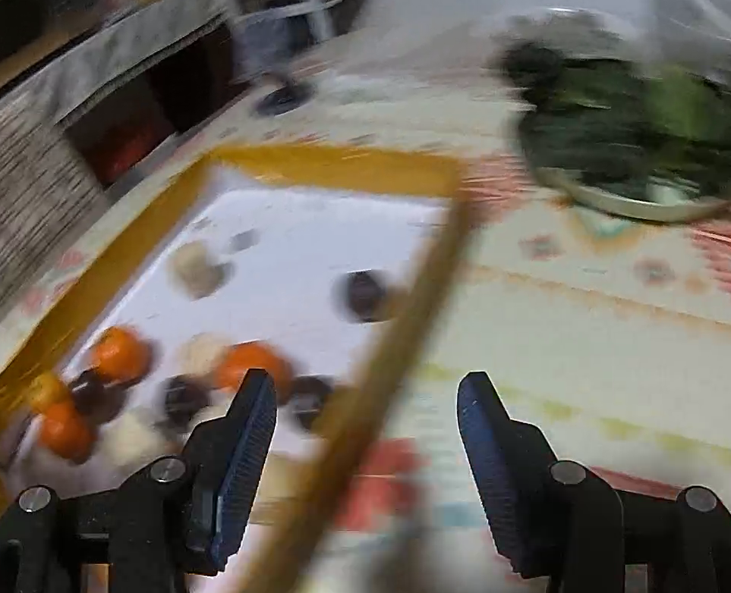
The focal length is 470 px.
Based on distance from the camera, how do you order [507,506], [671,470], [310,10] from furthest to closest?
[310,10] → [671,470] → [507,506]

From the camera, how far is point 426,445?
0.203 meters

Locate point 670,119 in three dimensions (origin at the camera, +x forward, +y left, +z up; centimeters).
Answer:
(22.9, -19.0, 10.6)

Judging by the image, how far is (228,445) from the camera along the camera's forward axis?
8.9 centimetres

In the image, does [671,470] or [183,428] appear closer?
[671,470]

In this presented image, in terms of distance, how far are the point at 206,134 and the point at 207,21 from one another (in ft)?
3.794

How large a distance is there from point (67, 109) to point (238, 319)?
46.52 inches

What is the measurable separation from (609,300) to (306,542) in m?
0.192

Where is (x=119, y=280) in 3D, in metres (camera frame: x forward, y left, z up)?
(0.321, 0.188, 0.010)

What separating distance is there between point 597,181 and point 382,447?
0.199m

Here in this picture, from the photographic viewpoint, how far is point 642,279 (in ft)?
0.750

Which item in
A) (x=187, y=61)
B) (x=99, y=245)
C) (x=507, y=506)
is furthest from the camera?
(x=187, y=61)

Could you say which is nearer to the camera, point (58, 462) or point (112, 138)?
point (58, 462)

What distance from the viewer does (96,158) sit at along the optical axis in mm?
1325

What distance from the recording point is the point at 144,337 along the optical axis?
0.290m

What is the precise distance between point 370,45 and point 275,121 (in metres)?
0.133

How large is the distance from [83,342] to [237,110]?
0.363 meters

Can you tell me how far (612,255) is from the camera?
245 millimetres

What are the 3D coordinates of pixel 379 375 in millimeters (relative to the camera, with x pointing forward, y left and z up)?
(202, -6, -35)

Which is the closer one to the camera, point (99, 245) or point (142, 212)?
point (142, 212)

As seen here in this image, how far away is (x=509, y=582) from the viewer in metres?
0.152

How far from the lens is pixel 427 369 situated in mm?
230

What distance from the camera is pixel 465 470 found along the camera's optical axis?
7.48 inches
